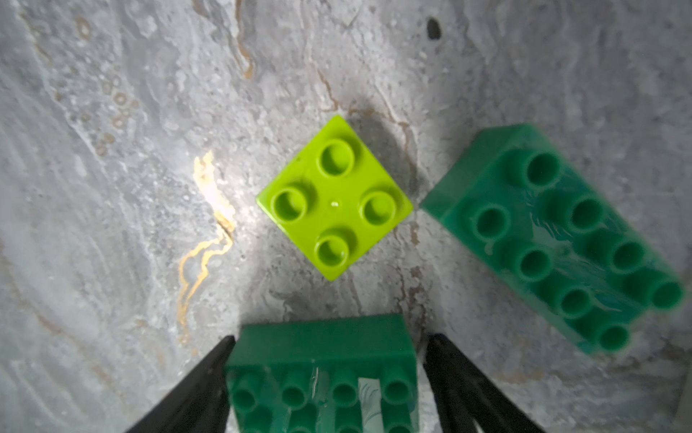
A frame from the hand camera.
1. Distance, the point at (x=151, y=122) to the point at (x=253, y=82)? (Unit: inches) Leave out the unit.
1.4
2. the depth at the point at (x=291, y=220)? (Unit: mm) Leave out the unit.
60
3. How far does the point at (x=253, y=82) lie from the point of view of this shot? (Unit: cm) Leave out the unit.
7.2
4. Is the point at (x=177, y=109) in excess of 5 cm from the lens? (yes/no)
yes
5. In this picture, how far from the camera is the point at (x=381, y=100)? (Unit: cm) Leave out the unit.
7.2
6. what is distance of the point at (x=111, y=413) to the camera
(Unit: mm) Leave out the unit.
104
